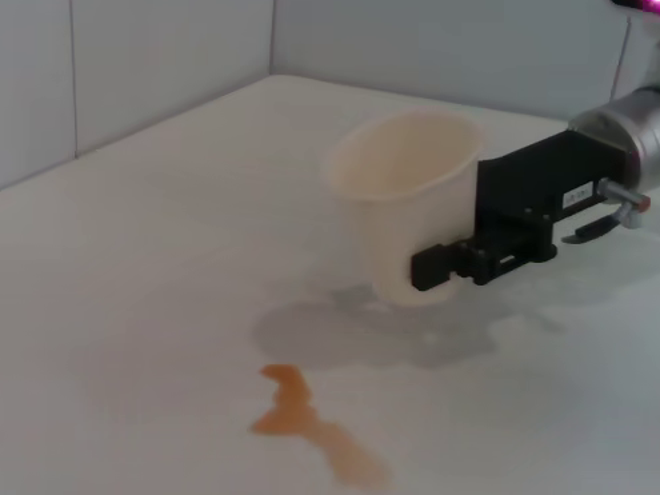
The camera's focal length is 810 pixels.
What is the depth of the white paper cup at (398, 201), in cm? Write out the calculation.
Real span ≈ 9.9 cm
Edge pixels: (389, 302), (407, 113)
Apparent span = √((407 - 389)² + (302 - 113)²) = 190 px
Distance = focal length × real span / apparent span = 810 × 9.9 / 190 = 42.2 cm
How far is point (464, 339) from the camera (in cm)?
46.5
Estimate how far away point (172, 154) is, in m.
0.715
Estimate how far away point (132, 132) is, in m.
0.748
